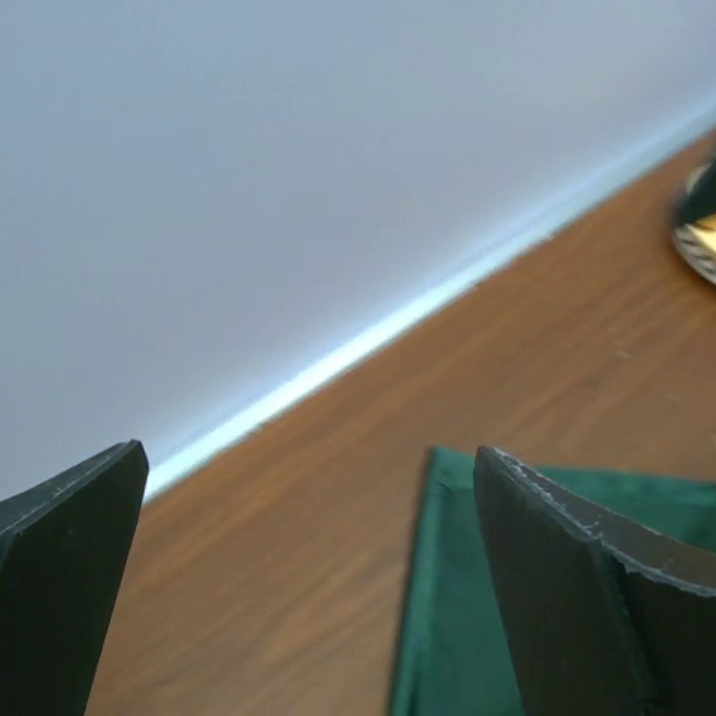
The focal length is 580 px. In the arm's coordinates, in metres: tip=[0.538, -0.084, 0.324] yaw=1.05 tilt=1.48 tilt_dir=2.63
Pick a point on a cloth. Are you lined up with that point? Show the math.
Cloth: pixel (454, 667)
Spot straight below the gripper: (379, 665)
Offset right in the image ≈ 0.050 m
Offset up in the image ≈ -0.003 m
Image right, in the arm's axes = (cos(yaw), sin(yaw)) = (cos(1.05), sin(1.05)) = (0.498, 0.867)
Image up, in the arm's axes = (-sin(yaw), cos(yaw)) = (-0.867, 0.498)
Move = offset right × image right + offset up × image up = 0.050 × (0.498, 0.867) + (-0.003) × (-0.867, 0.498) = (0.028, 0.042) m
Goal = tip + move = (0.538, -0.084) + (0.028, 0.042) = (0.566, -0.042) m
Length of the move = √(0.028² + 0.042²) = 0.050 m
Lined up (within 0.02 m)? 0.050 ≥ 0.02, so no
